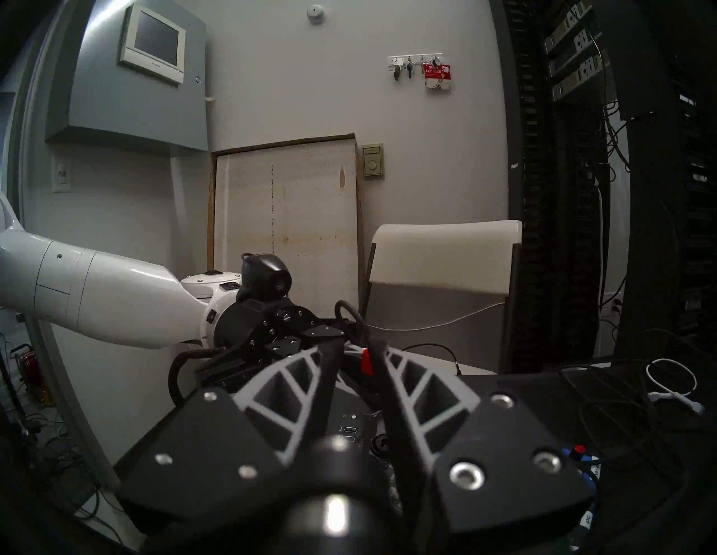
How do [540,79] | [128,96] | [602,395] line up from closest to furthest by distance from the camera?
[602,395] → [128,96] → [540,79]

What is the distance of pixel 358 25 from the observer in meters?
0.977

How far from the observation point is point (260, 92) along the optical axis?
3.574ft

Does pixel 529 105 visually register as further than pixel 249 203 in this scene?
No

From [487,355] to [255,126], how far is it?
1.442 meters

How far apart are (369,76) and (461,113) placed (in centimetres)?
39.5

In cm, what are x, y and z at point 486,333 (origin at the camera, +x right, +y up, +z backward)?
(58.2, -27.6, -116.2)

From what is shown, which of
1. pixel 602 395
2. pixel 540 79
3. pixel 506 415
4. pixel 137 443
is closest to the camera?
pixel 506 415

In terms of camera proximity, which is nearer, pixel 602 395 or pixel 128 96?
pixel 602 395

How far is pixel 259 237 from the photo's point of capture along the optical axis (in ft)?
3.552

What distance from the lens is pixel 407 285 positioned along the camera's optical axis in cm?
89.6

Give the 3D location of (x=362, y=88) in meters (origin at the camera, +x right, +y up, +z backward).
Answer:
(0.031, 0.735, -1.036)

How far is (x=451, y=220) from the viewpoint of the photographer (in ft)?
3.605

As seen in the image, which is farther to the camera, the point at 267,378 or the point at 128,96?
the point at 128,96

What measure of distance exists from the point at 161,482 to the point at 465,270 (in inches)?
33.03

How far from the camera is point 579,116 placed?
2.637ft

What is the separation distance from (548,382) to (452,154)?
0.949 meters

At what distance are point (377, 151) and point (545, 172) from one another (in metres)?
0.627

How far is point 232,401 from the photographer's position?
0.068 m

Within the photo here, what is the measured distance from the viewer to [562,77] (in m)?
0.710

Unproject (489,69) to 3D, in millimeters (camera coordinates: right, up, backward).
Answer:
(537, 798, -947)

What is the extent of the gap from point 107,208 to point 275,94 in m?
0.798

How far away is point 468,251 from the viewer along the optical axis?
0.795 metres
